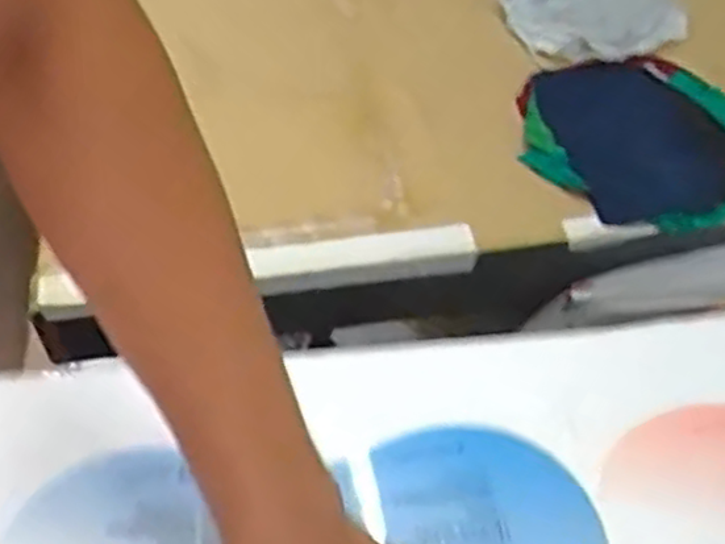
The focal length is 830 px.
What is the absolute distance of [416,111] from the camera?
70.7 cm

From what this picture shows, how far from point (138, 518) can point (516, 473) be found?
198 mm

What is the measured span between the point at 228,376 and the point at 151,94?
10.7 centimetres

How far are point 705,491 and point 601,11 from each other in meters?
0.438

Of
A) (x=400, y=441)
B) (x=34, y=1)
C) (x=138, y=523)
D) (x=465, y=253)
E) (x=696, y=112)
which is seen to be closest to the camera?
(x=34, y=1)

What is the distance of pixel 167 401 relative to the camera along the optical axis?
328mm

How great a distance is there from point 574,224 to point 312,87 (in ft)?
0.848

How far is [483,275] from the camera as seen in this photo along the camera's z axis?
61.5cm

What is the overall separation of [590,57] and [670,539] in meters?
0.438

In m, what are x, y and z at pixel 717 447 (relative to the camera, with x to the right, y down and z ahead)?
(0.192, 0.096, 0.471)

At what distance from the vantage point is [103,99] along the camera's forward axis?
0.922 feet

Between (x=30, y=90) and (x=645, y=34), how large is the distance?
1.928 feet

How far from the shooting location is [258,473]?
0.326 m

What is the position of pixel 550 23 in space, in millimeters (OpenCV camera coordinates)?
(158, -210, 744)

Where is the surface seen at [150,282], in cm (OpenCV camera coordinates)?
(-7.8, 0.4, 29.8)

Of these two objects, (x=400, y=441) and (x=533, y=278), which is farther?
(x=533, y=278)

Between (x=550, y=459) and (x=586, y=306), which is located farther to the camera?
(x=586, y=306)

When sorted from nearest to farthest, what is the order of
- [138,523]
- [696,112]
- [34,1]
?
[34,1] < [138,523] < [696,112]

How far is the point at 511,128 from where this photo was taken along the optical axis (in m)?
0.678

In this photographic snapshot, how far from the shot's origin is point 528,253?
23.91 inches

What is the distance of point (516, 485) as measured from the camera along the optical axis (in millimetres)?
439

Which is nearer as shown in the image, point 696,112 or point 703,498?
point 703,498

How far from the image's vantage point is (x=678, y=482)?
0.455m
